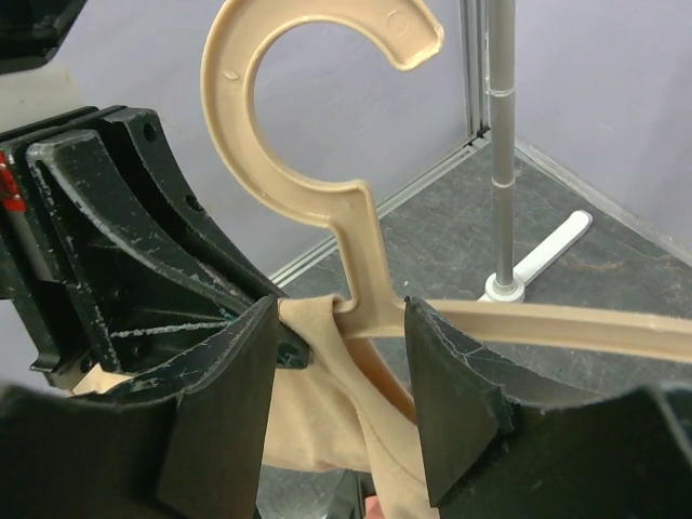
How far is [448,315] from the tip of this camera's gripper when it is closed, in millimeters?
40

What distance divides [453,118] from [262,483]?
74.3cm

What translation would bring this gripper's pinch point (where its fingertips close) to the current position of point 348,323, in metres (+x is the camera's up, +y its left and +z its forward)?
(-0.009, -0.003, 0.022)

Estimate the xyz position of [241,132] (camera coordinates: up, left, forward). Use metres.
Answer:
(0.041, 0.033, 0.134)

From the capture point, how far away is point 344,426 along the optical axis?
0.21 metres

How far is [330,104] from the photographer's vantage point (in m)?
0.69

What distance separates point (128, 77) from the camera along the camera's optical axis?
0.52m

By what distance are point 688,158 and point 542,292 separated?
0.25m

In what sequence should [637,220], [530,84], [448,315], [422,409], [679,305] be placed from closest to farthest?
[422,409] → [448,315] → [679,305] → [637,220] → [530,84]

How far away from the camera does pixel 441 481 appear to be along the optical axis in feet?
0.30

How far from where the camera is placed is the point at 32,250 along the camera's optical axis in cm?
14.3

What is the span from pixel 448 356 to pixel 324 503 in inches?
22.22

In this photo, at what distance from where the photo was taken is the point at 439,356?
9.3 cm

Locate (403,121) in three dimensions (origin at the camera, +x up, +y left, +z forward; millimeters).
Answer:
(263, -110, 796)

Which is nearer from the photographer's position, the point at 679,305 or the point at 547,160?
the point at 679,305

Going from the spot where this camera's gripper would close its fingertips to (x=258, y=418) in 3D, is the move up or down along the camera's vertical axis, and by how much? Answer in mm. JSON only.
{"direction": "down", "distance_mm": 25}

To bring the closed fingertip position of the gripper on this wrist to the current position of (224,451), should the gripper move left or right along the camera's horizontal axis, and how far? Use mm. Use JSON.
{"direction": "left", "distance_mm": 21}

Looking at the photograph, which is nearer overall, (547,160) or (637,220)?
(637,220)

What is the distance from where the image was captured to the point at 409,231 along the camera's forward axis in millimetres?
777

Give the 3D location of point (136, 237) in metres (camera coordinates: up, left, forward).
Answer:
(0.008, 0.073, 0.147)

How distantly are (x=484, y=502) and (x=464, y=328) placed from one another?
88 millimetres

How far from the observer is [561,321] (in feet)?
0.48

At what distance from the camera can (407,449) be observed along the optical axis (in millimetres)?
195

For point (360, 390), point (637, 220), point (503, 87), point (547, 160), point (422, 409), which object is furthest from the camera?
point (547, 160)

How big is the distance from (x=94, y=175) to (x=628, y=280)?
692mm

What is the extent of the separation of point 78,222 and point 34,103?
0.05m

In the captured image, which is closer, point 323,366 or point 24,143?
point 24,143
